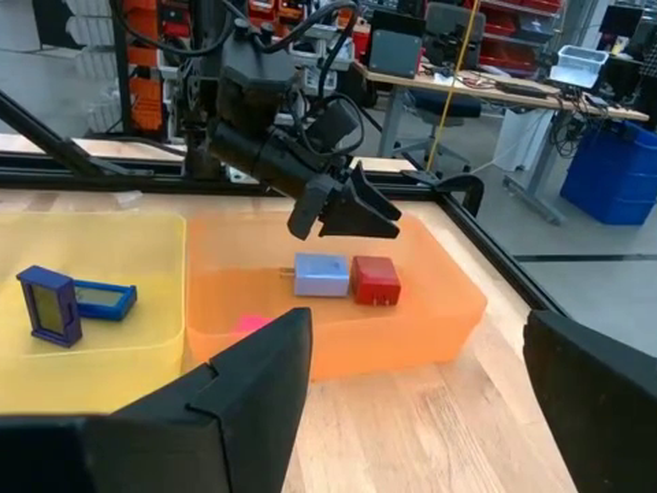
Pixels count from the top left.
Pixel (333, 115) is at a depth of 0.42 meters.
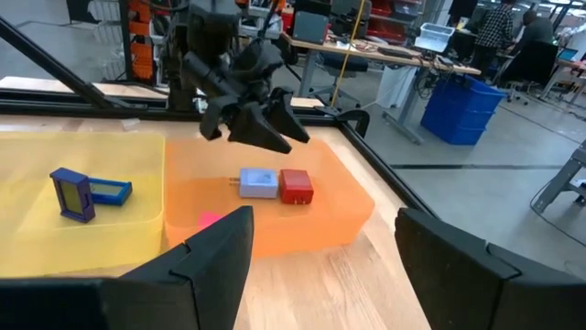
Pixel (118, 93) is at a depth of 0.65 meters.
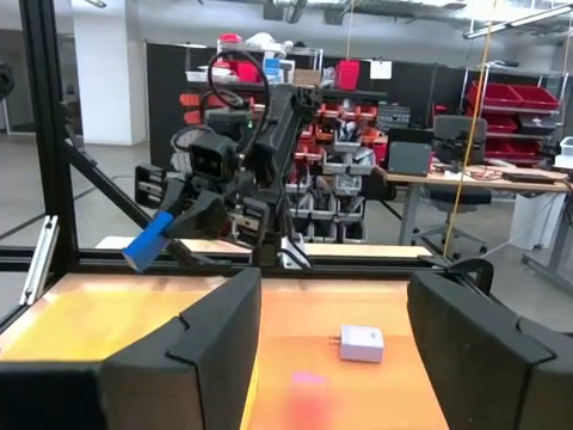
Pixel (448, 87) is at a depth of 4.65 meters.
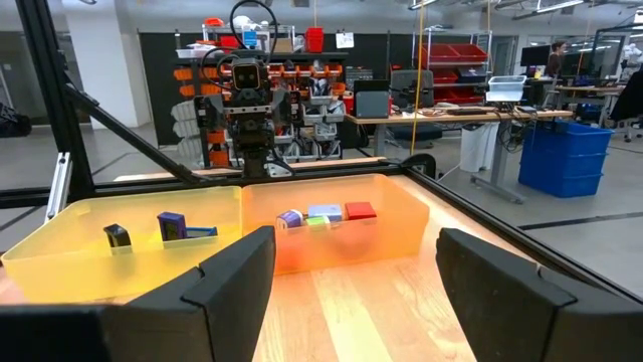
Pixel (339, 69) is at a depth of 2.27 meters.
